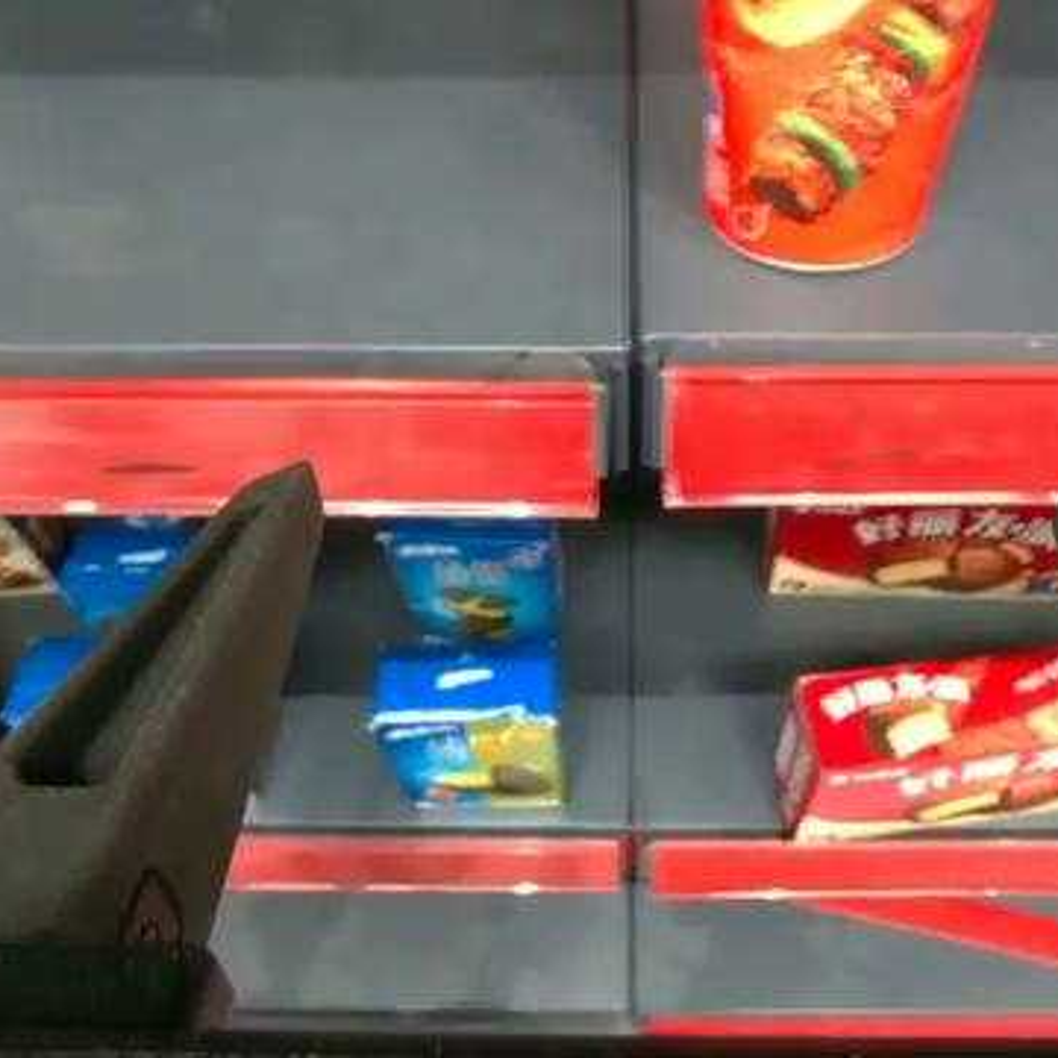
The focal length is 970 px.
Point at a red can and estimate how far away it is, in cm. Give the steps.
Position in the image: (836, 119)
Endpoints: (709, 135), (950, 135)
Size in the image = 950 - 709 = 241 px
True size ~ 5.8 cm
Distance = focal length * true size / size in the image = 970 * 5.8 / 241 = 23.3 cm
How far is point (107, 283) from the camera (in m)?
0.278
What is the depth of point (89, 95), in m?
0.333
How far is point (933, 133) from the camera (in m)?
0.228
